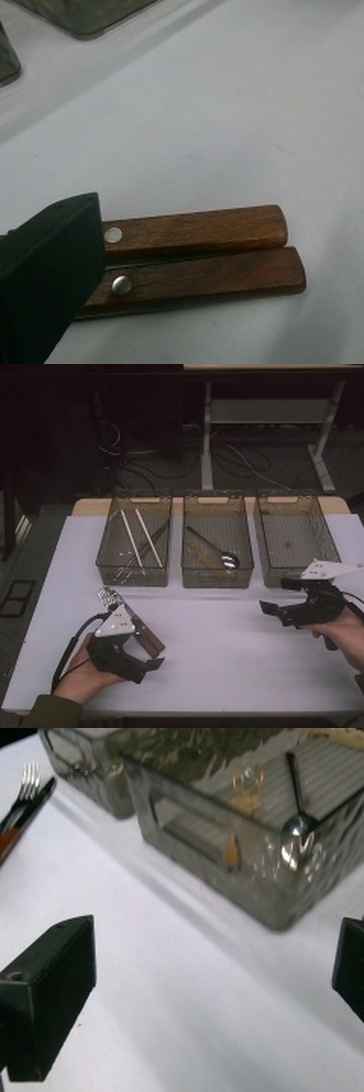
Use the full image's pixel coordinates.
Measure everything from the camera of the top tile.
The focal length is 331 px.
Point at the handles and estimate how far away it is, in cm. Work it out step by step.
Location: (204, 254)
Edge pixels: (182, 213), (192, 305)
Apparent span = √((192 − 182)² + (305 − 213)²) = 93 px
Physical span ≈ 3.2 cm
Distance from the camera = focal length × physical span ÷ apparent span = 331 × 3.2 ÷ 93 = 11.4 cm
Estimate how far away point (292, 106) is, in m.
0.175
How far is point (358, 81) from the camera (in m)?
0.193
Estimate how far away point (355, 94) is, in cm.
18.6
